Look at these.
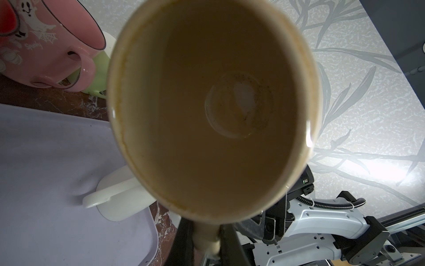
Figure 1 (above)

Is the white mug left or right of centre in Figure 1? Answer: left
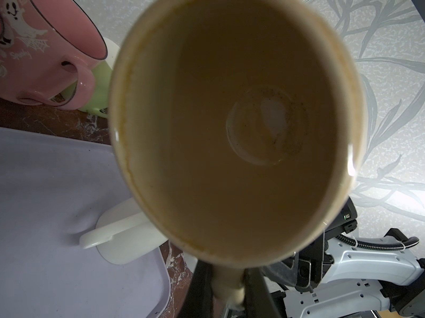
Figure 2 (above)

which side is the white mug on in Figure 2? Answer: left
